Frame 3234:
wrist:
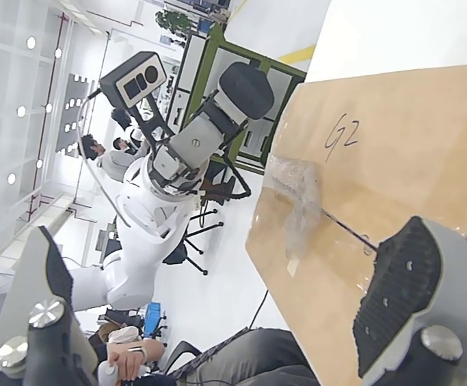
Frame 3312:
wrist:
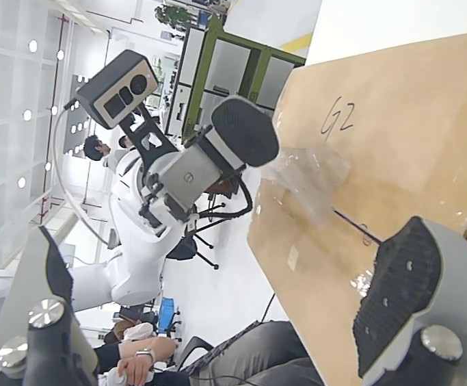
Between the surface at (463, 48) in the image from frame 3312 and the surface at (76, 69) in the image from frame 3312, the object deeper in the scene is the surface at (76, 69) in the image from frame 3312.
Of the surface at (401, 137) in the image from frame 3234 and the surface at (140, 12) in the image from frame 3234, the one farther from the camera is the surface at (140, 12) in the image from frame 3234.
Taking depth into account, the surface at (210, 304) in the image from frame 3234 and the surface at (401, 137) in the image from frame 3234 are 309 cm apart.
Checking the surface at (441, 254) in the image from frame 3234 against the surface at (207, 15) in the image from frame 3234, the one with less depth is the surface at (441, 254) in the image from frame 3234.
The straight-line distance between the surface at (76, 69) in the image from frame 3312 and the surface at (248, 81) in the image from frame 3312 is 596 cm.
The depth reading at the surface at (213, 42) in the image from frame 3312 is 174 cm.
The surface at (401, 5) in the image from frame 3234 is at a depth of 52 cm.
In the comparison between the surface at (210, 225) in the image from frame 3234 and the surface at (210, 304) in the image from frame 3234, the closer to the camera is the surface at (210, 304) in the image from frame 3234.
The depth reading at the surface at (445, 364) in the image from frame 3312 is 6 cm.
